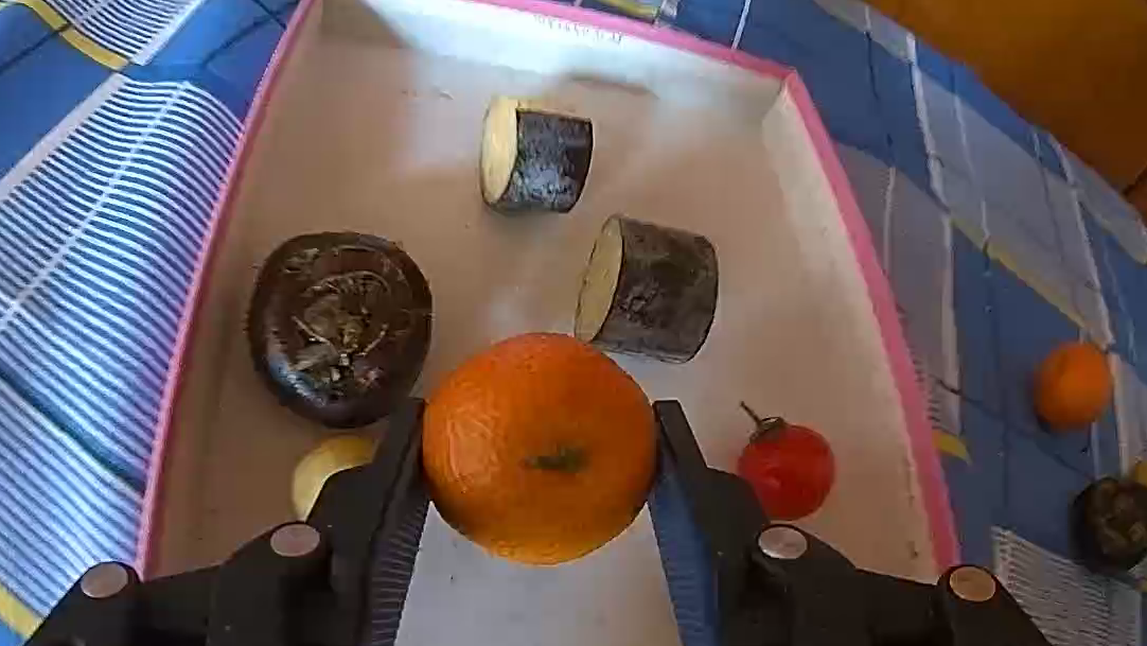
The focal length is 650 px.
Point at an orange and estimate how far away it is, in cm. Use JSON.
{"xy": [539, 432], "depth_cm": 9.4}
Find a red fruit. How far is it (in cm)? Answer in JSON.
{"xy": [786, 460], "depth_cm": 14.7}
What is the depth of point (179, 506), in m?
0.108
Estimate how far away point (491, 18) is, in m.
0.224
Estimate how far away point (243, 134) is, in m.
0.152
